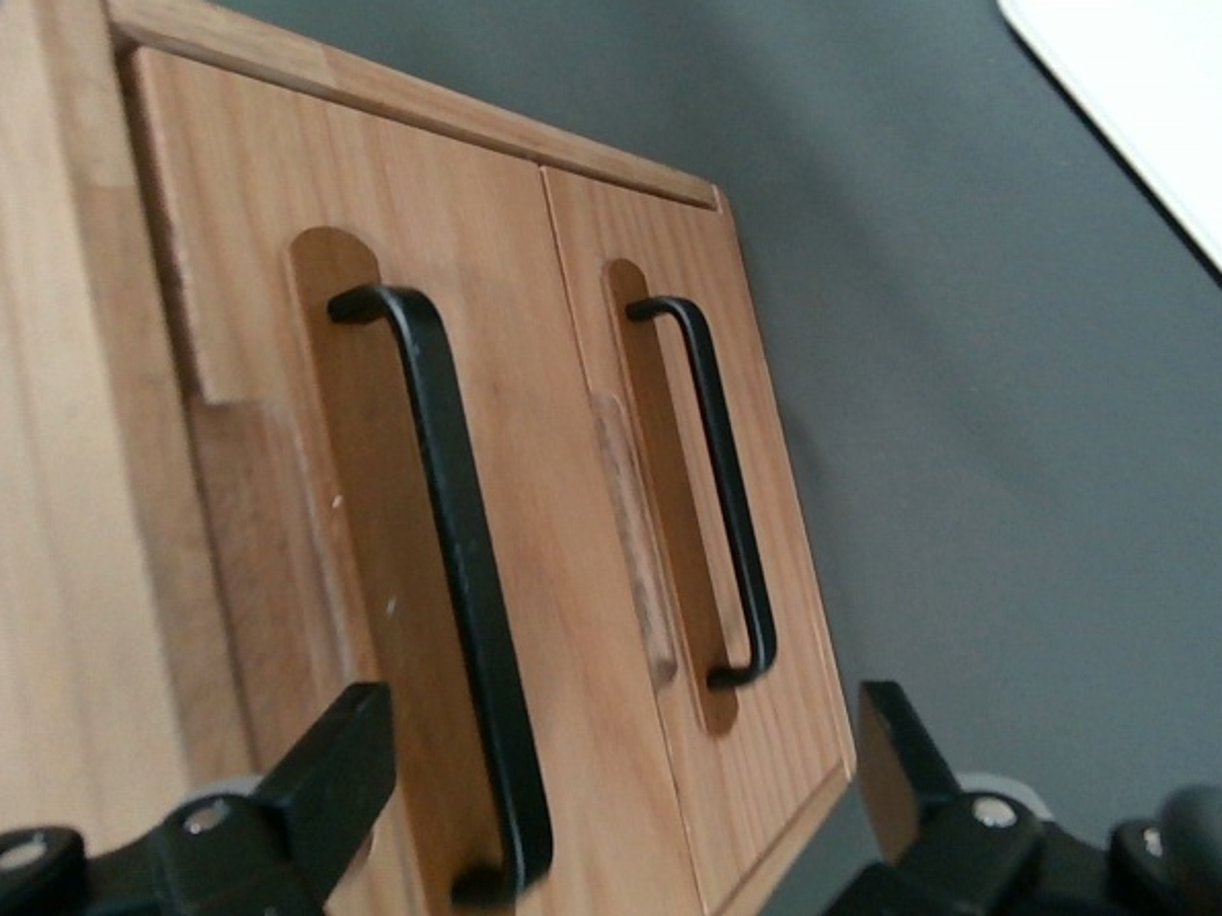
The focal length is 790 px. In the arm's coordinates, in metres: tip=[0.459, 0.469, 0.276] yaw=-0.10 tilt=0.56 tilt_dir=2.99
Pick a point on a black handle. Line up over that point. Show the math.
Black handle: pixel (413, 319)
Going straight down, the gripper lands at: (959, 471)
Offset right in the image ≈ -0.074 m
Offset up in the image ≈ 0.076 m
Image right, in the arm's axes = (cos(yaw), sin(yaw)) = (cos(-0.10), sin(-0.10)) = (0.995, -0.100)
Image up, in the arm's axes = (-sin(yaw), cos(yaw)) = (0.100, 0.995)
Move = offset right × image right + offset up × image up = -0.074 × (0.995, -0.100) + 0.076 × (0.100, 0.995) = (-0.066, 0.083) m
Goal = tip + move = (0.459, 0.469) + (-0.066, 0.083) = (0.393, 0.552) m
Distance to move = √((-0.066)² + 0.083²) = 0.106 m
Lined up before moving (within 0.02 m)? 0.106 ≥ 0.02, so no
